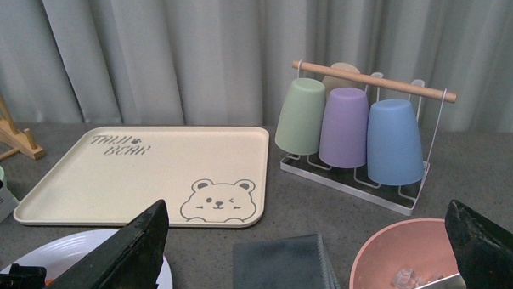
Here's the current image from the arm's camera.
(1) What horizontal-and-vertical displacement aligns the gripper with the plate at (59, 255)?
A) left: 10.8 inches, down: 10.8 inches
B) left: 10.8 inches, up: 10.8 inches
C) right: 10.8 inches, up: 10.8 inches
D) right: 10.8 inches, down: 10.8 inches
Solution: A
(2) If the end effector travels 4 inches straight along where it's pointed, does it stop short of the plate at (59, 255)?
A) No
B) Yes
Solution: B
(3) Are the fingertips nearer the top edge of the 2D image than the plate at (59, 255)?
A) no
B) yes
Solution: B
